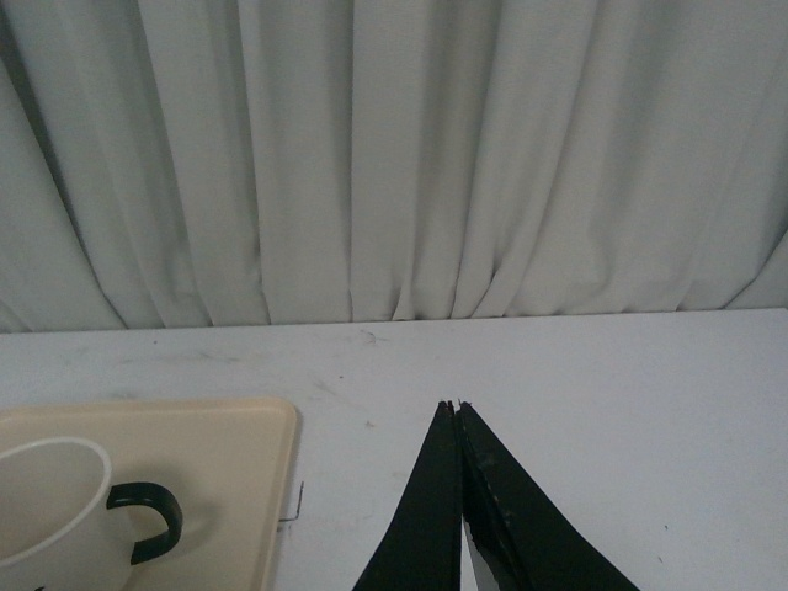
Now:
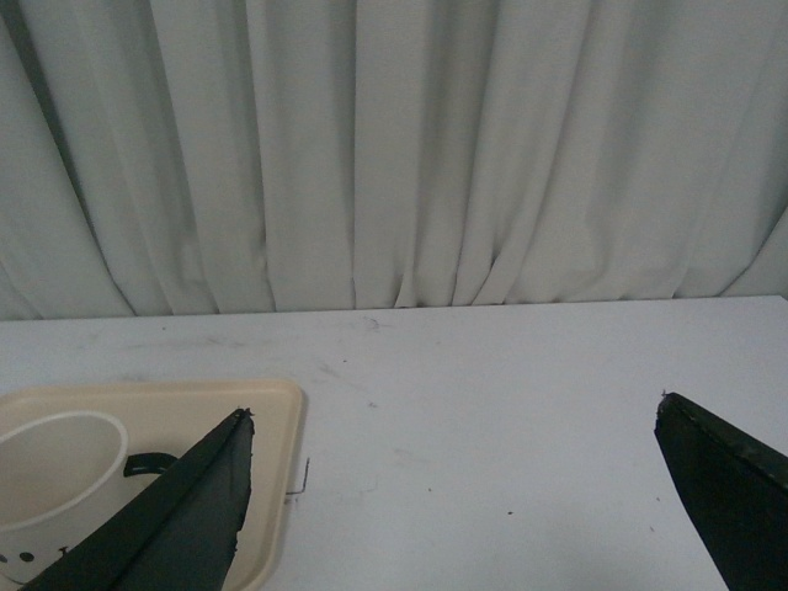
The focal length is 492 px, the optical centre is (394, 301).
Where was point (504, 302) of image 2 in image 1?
[504, 314]
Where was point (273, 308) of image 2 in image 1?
[268, 321]
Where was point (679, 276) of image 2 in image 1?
[683, 288]
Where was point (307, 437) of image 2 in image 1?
[301, 459]
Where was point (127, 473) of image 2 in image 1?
[110, 505]
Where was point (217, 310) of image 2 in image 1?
[210, 323]
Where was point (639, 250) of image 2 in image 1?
[643, 262]
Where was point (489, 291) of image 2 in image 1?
[489, 303]
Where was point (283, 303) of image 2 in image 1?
[278, 316]
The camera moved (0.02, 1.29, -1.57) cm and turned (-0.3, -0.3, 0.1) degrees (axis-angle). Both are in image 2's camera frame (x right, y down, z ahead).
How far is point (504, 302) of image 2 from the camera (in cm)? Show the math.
Match in image 1: (504, 314)
Lens distortion: small
Corrected for the turn = (504, 314) rotated by (0.3, 0.3, -0.1) degrees = (507, 311)
Disparity in y = 311 − 302 = 9 px, too small to triangulate
Depth by eye ≈ 63.8 cm
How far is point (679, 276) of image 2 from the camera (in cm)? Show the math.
Match in image 1: (683, 288)
Lens distortion: small
Corrected for the turn = (683, 288) rotated by (0.3, 0.3, -0.1) degrees = (686, 285)
Disparity in y = 285 − 276 = 9 px, too small to triangulate
Depth by eye ≈ 62.0 cm
